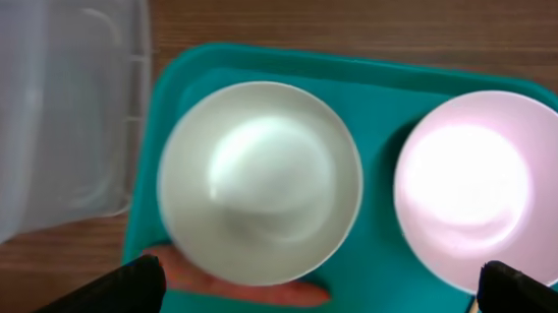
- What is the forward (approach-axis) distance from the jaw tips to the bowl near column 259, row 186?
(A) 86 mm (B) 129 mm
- B
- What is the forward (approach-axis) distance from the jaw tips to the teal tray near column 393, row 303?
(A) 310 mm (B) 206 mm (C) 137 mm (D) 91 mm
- D
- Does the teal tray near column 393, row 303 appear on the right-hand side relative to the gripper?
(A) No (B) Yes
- B
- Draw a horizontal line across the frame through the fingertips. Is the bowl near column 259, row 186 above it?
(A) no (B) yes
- B
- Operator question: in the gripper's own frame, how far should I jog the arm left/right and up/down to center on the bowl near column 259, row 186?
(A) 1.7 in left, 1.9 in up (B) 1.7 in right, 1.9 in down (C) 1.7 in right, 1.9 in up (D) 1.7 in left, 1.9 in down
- D
